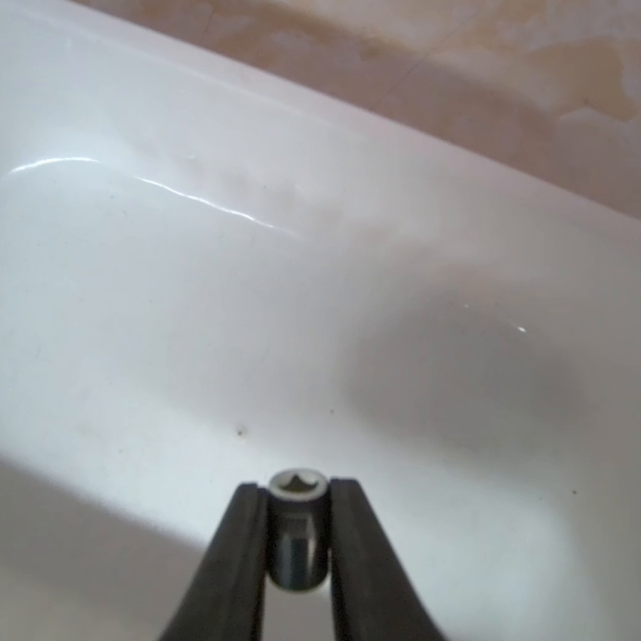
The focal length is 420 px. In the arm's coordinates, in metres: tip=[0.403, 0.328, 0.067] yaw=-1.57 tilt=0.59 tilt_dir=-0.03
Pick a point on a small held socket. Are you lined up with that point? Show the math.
Small held socket: pixel (296, 531)
Where the gripper would land: (295, 515)
Error right in the picture ~ 0.000 m
Error up in the picture ~ 0.003 m
Picture right, in the arm's axes = (cos(yaw), sin(yaw)) = (cos(-1.57), sin(-1.57)) = (0.001, -1.000)
Picture up, in the arm's axes = (-sin(yaw), cos(yaw)) = (1.000, 0.001)
Move = error right * picture right + error up * picture up = 0.000 * (0.001, -1.000) + 0.003 * (1.000, 0.001) = (0.003, 0.000) m
Target = tip + move = (0.403, 0.328) + (0.003, 0.000) = (0.406, 0.328) m
Length of the move = sqrt(0.003**2 + 0.000**2) = 0.003 m
Lined up (within 0.02 m)? 0.003 < 0.02, so yes
